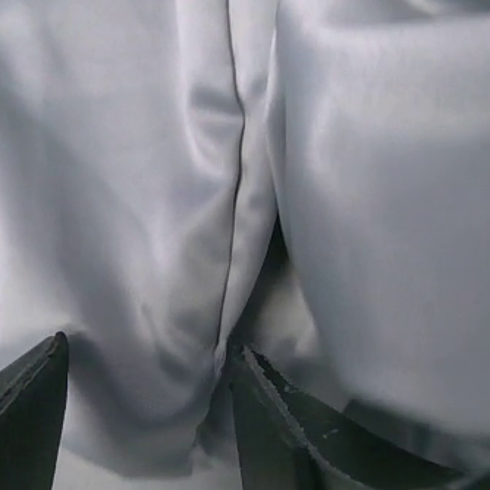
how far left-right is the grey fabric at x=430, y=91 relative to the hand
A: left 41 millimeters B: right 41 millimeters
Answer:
B
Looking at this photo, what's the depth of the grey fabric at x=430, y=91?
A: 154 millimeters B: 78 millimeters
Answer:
B
